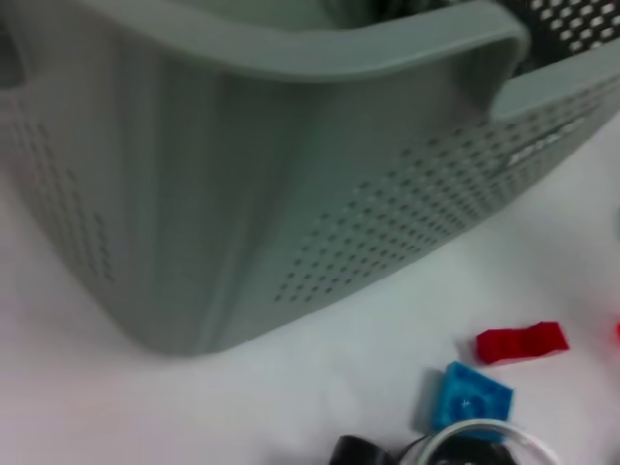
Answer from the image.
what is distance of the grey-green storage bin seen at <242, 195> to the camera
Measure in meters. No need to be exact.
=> The grey-green storage bin seen at <242, 195> sits about 0.14 metres away.
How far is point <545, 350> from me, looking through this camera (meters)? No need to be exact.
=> Roughly 0.30 metres from the viewpoint.
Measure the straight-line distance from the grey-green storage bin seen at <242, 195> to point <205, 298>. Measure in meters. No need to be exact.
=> Just about 0.06 metres.
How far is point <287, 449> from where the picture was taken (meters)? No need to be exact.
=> Point <287, 449> sits about 0.25 metres away.
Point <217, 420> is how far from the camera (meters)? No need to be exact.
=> I'd estimate 0.25 metres.
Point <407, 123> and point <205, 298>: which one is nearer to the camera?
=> It looks like point <407, 123> is nearer.
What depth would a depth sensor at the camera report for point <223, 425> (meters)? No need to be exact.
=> 0.25 metres or so.
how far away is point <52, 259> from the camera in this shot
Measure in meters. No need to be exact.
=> Depth: 0.26 metres.
